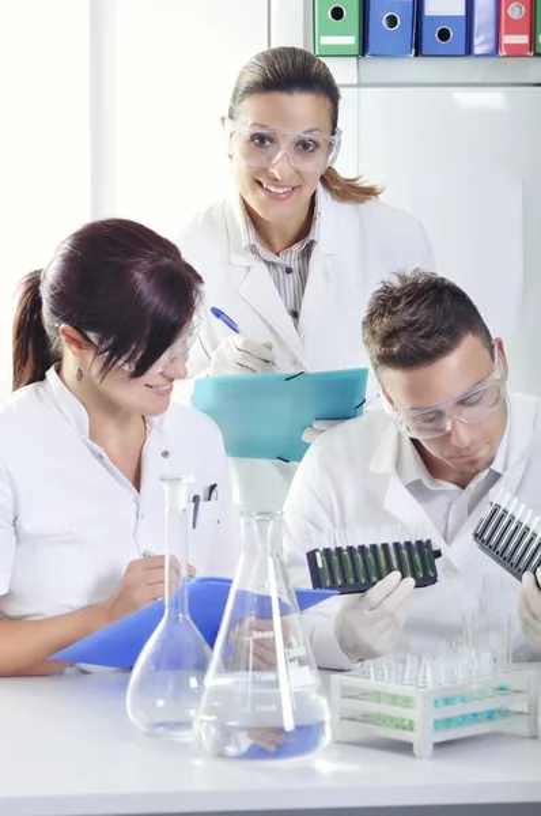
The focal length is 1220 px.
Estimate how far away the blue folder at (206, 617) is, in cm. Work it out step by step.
Edges: (56, 659), (335, 592)
True size ≈ 33.8 cm
Size in the image = sqrt((335 - 56)^2 + (659 - 592)^2) = 287 px
Distance from the camera = focal length * true size / size in the image = 1220 * 33.8 / 287 = 143.7 cm
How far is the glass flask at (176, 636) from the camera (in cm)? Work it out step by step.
Edges: (191, 478), (148, 732)
True size ≈ 27.5 cm
Size in the image = sqrt((191 - 148)^2 + (732 - 478)^2) = 258 px
Distance from the camera = focal length * true size / size in the image = 1220 * 27.5 / 258 = 130.0 cm
